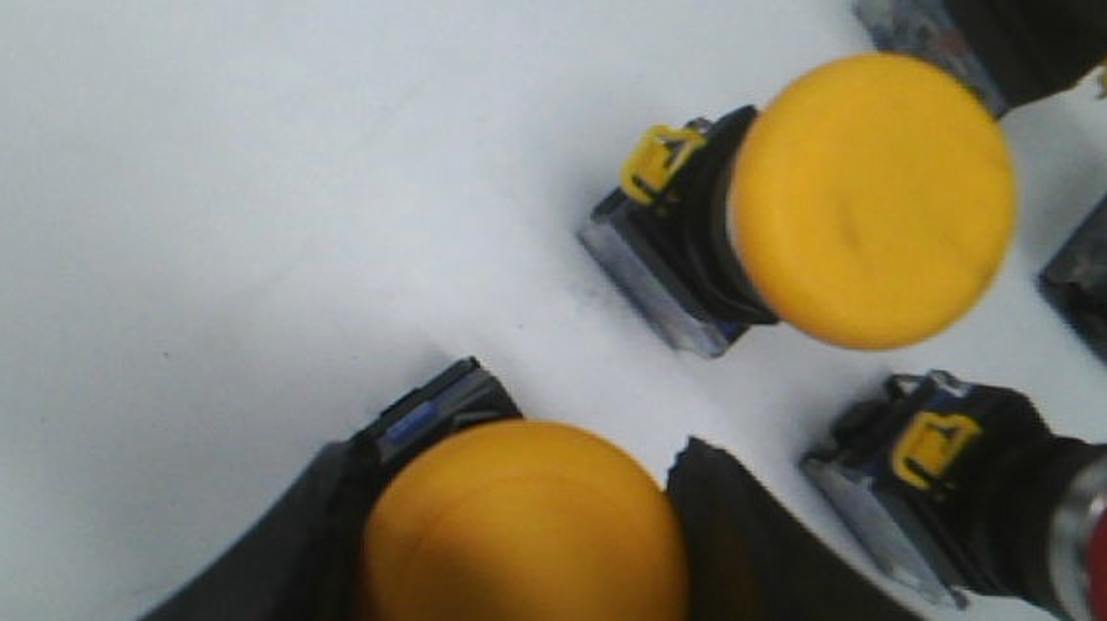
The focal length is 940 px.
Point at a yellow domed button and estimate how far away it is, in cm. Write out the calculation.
Location: (872, 197)
Endpoints: (770, 305), (975, 101)
Size in pixels = √((975 − 770)² + (305 − 101)²) = 289 px
Real size ≈ 3.7 cm
Depth = focal length × real size ÷ size in pixels = 940 × 3.7 ÷ 289 = 12.0 cm
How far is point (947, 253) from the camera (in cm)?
12.1
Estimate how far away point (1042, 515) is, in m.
0.142
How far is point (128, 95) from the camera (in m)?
0.171
